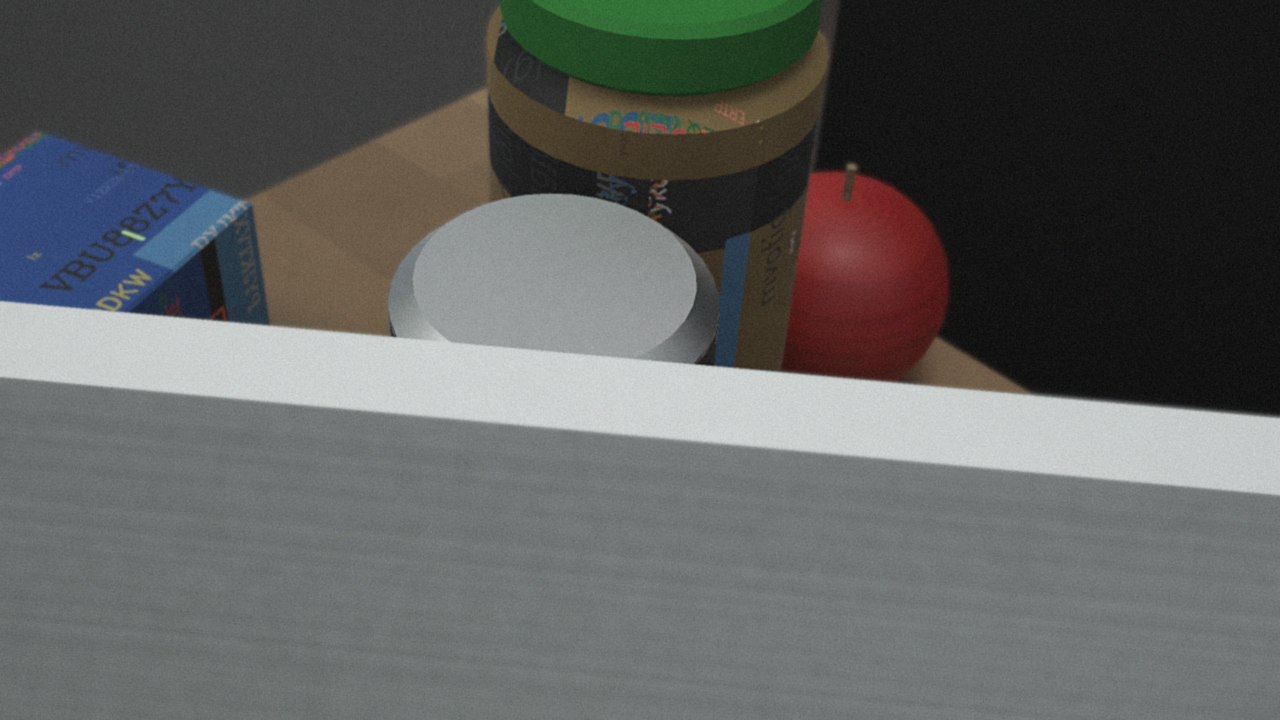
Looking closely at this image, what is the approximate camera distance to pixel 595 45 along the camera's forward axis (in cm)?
27.1

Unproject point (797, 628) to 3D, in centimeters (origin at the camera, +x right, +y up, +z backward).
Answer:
(1.9, -3.3, -18.4)

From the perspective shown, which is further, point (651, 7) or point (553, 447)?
point (651, 7)

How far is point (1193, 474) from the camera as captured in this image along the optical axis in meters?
0.164

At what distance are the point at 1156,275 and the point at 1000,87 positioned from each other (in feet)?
0.340

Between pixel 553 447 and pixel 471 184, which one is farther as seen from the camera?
pixel 471 184

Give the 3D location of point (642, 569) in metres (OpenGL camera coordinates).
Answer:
(0.000, -0.025, -0.179)

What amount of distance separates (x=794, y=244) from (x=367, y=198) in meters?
0.201

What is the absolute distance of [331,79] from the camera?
1.821 meters

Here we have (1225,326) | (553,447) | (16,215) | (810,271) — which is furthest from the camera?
(1225,326)

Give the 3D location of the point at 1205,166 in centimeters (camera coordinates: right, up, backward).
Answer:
(22.4, 7.7, -60.1)

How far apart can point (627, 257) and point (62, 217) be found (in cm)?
16.6

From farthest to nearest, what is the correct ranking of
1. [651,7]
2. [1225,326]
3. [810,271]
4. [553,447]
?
[1225,326] → [810,271] → [651,7] → [553,447]

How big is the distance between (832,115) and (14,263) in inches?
18.46

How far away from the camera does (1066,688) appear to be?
188 millimetres

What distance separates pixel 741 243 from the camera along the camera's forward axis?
0.986 feet

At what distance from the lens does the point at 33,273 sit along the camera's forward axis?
0.332m

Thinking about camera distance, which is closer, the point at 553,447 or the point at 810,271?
the point at 553,447

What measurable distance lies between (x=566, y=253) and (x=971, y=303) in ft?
1.663

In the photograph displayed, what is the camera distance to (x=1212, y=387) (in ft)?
2.122

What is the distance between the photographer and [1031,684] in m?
0.188

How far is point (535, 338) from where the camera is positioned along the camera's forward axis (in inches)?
9.05

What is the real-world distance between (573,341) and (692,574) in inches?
2.38
